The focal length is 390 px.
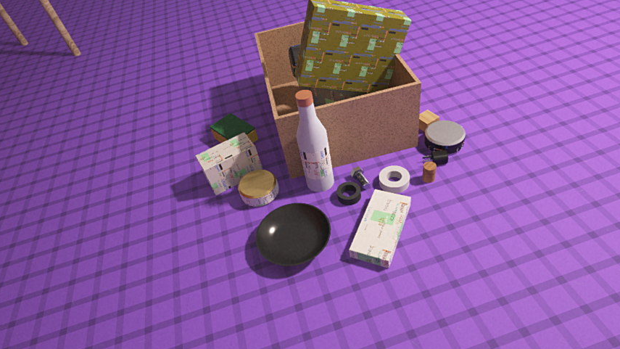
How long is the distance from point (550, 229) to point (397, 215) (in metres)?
0.27

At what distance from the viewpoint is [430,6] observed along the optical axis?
1.37 m

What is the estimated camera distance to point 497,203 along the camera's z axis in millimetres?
752

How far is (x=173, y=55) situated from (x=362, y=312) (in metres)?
1.17

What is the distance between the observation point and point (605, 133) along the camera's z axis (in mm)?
834

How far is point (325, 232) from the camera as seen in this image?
74.2 cm

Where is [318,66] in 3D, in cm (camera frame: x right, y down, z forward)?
(1.9, -23.6, 84.9)

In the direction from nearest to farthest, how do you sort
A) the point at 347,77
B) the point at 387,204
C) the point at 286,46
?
the point at 387,204 < the point at 347,77 < the point at 286,46

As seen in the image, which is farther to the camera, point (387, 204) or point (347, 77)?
point (347, 77)

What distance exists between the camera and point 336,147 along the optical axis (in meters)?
0.85

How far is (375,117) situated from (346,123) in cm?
6.1

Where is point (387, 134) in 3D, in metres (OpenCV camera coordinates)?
(0.169, -0.087, 0.850)

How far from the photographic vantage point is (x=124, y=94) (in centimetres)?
126.6

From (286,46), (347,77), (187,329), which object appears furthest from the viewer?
(286,46)

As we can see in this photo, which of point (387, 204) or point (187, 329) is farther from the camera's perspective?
point (387, 204)

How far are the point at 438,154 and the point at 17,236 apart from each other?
3.147 ft

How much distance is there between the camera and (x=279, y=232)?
77.8cm

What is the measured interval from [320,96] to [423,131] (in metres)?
0.28

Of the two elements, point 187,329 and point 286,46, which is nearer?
point 187,329

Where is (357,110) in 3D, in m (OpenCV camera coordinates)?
(0.096, -0.129, 0.789)

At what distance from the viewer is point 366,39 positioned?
827 millimetres

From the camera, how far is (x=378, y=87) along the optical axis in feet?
2.99

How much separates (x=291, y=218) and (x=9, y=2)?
95.41 inches
